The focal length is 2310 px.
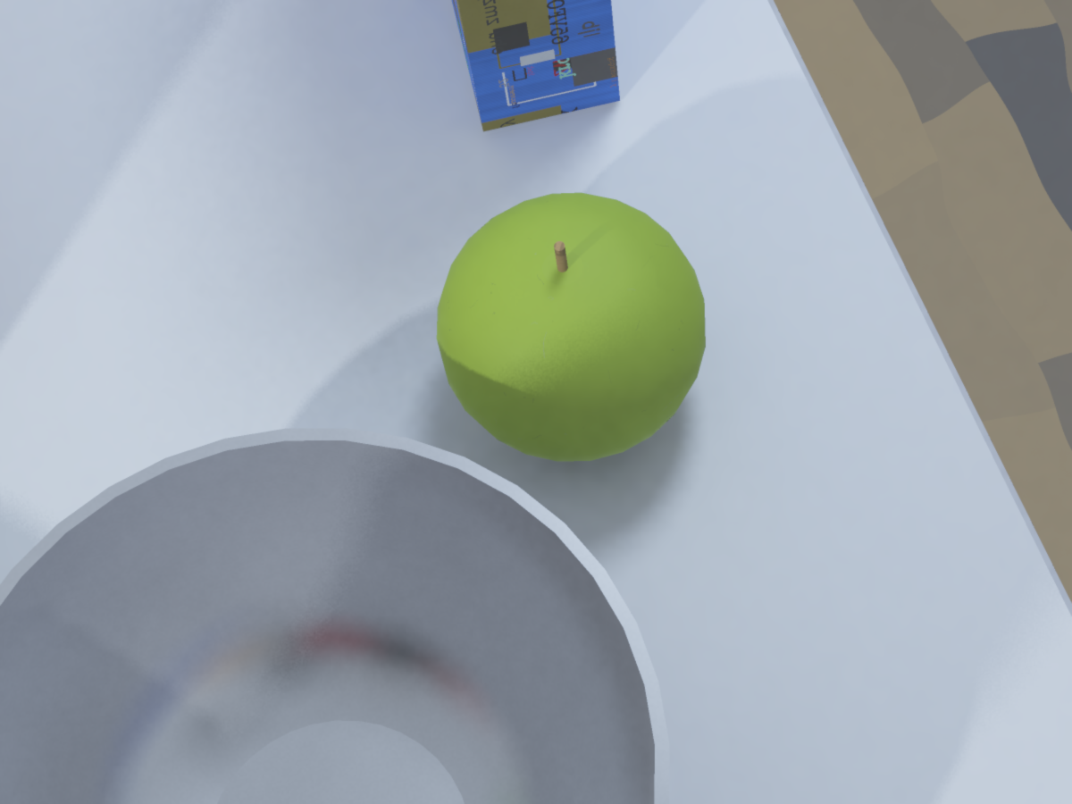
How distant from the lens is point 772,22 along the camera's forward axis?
2.057ft

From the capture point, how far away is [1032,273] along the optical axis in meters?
1.38

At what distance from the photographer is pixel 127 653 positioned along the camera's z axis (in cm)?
53.5

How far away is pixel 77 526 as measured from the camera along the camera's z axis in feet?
1.66

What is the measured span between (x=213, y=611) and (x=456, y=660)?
5.8 centimetres

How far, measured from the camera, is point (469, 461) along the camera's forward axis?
1.656 ft

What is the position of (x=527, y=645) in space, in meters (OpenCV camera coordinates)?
(-0.002, 0.056, 0.529)

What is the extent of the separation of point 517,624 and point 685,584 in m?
0.05

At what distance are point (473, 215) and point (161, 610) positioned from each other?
141mm

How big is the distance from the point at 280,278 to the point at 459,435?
6.7 centimetres

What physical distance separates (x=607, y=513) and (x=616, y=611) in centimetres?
8.4

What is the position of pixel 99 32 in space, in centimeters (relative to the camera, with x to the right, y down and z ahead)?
(-12.2, -10.3, 64.4)

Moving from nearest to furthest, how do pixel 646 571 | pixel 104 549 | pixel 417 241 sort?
pixel 104 549
pixel 646 571
pixel 417 241

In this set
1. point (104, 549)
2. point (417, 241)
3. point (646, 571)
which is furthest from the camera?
point (417, 241)

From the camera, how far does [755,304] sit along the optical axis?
59.1 cm

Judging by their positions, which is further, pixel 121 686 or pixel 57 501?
pixel 57 501

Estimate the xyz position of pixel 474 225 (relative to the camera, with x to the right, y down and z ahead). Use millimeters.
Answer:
(-16, -46, 607)

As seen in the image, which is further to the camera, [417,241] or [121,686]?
[417,241]

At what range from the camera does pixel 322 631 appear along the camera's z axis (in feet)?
1.80

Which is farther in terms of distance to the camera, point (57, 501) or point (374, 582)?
point (57, 501)

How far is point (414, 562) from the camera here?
1.759ft

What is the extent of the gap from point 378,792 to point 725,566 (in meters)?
0.10

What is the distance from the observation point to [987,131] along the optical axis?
141.9 cm
